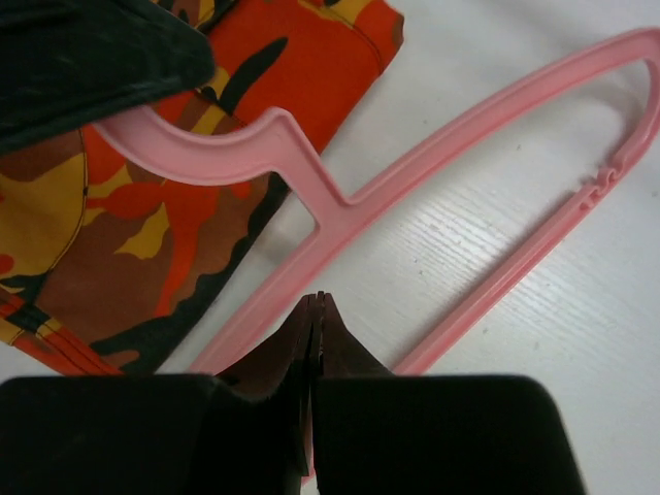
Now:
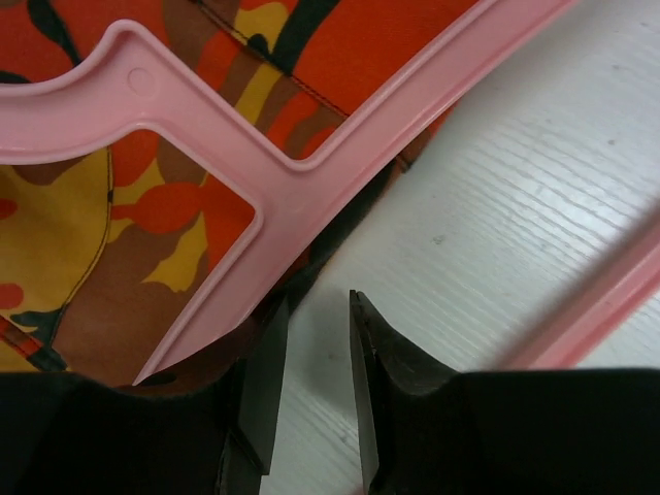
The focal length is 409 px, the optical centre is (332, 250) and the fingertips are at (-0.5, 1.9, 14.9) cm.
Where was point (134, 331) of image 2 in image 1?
[107, 288]
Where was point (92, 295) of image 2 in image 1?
[71, 263]
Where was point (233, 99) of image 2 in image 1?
[189, 126]
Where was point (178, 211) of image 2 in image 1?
[143, 203]
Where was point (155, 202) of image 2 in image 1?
[124, 196]
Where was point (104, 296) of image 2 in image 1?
[82, 264]
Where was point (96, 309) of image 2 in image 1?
[75, 273]
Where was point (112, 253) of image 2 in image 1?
[87, 232]
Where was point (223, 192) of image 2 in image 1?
[180, 189]
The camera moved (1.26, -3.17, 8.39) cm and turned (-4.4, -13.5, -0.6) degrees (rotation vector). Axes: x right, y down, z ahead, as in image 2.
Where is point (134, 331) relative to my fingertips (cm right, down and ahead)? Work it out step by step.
Match in image 1: (107, 288)
Lens distortion: small
Corrected for the turn = (107, 288) rotated by (4.4, 13.5, 0.6) degrees = (220, 253)
Shift in x = 220 - 134 = 86 px
Pixels from centre = 220 - 332 = -112 px
Depth = (focal length * move right - pixels from centre * move ahead) / shift = (409 * 1.26 - (-112) * 8.39) / 86 = (515.34 - (-939.68)) / 86 = 1455.02 / 86 = 16.9 cm
Right of the camera = (x - centre x) * depth / focal length = (134 - 332) * 16.9 / 409 = -8.2 cm
Down from the camera = (y - centre y) * depth / focal length = (331 - 250) * 16.9 / 409 = 3.3 cm
From the fingertips = (right, down, depth) - fingertips = (-8.2, 3.3, 16.9) - (-0.5, 1.9, 14.9) = (-7.7, 1.4, 2.0) cm
Is that point where the fingertips would close? no
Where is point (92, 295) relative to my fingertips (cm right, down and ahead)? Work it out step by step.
Match in image 1: (71, 263)
Lens distortion: small
Corrected for the turn = (71, 263) rotated by (4.4, 13.5, 0.6) degrees = (191, 230)
Shift in x = 191 - 92 = 99 px
Pixels from centre = 191 - 332 = -141 px
Depth = (focal length * move right - pixels from centre * move ahead) / shift = (409 * 1.26 - (-141) * 8.39) / 99 = (515.34 - (-1182.99)) / 99 = 1698.33 / 99 = 17.2 cm
Right of the camera = (x - centre x) * depth / focal length = (92 - 332) * 17.2 / 409 = -10.1 cm
Down from the camera = (y - centre y) * depth / focal length = (295 - 250) * 17.2 / 409 = 1.9 cm
From the fingertips = (right, down, depth) - fingertips = (-10.1, 1.9, 17.2) - (-0.5, 1.9, 14.9) = (-9.6, 0.0, 2.3) cm
Is that point where the fingertips would close? no
